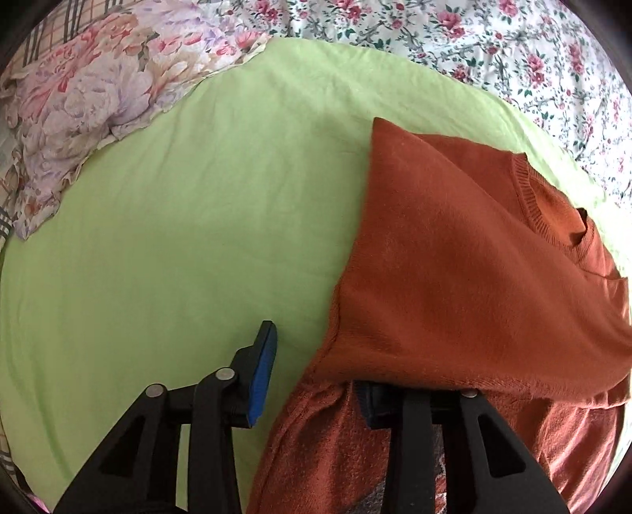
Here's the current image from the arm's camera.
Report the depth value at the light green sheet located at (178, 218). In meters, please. 0.164 meters from the camera.
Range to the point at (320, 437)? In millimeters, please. Around 99 millimeters.
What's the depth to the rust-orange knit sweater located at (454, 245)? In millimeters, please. Depth: 132 millimeters.
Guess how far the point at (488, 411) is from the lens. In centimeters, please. Maybe 5.1 centimeters.
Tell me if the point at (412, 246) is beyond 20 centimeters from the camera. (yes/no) no
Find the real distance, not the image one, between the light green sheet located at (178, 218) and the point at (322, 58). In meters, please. Approximately 0.314 meters.
